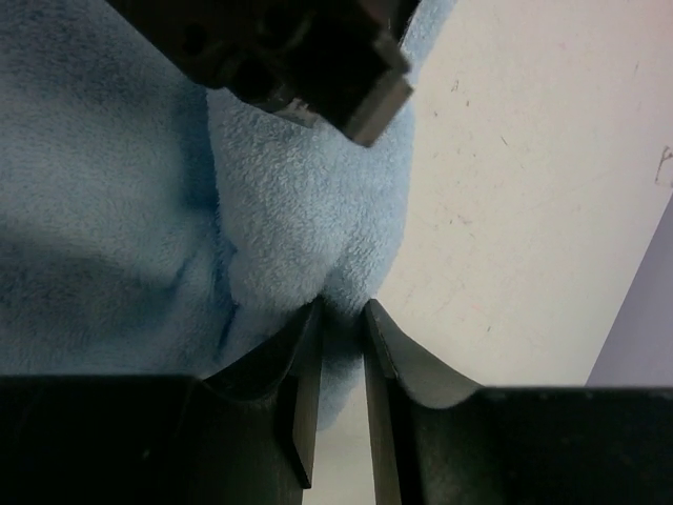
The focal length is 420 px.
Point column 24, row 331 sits 0.126 meters from the camera.
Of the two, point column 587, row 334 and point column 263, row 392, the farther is point column 587, row 334.
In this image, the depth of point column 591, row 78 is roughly 0.317 meters.
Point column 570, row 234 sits 0.373 meters from the camera.
